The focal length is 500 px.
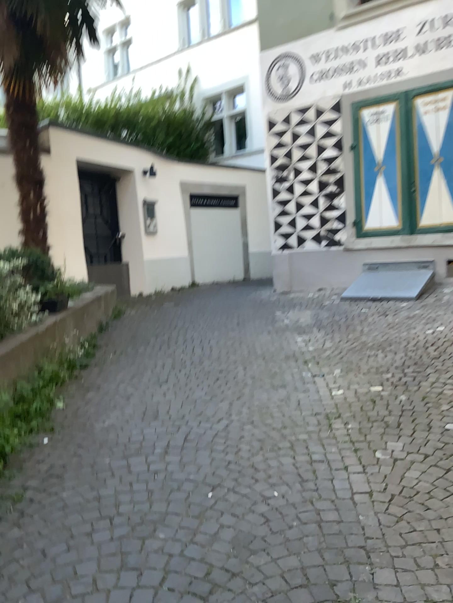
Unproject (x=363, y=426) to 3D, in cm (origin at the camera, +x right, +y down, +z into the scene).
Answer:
(79, 76, 291)

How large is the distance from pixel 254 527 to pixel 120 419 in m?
1.30

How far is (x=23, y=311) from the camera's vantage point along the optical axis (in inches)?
151

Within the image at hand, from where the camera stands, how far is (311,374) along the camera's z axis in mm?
3912

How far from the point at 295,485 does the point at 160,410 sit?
3.79ft

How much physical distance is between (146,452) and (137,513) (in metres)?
0.53

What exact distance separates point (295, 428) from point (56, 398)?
5.20 ft

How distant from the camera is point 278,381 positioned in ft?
12.4

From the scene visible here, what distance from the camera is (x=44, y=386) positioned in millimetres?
3291

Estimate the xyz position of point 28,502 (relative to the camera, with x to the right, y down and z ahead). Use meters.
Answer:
(-0.88, 0.92, 2.25)

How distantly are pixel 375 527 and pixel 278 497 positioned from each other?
431 mm

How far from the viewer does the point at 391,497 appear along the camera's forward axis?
2.19 meters

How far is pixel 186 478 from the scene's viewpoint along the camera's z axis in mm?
2393

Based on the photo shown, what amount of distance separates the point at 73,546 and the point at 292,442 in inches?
49.8

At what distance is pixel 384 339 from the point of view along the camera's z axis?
182 inches

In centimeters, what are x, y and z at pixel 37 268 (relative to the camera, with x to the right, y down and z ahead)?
(-161, -23, 433)

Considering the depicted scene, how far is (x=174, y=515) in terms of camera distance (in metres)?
2.10

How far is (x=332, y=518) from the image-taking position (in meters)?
2.07
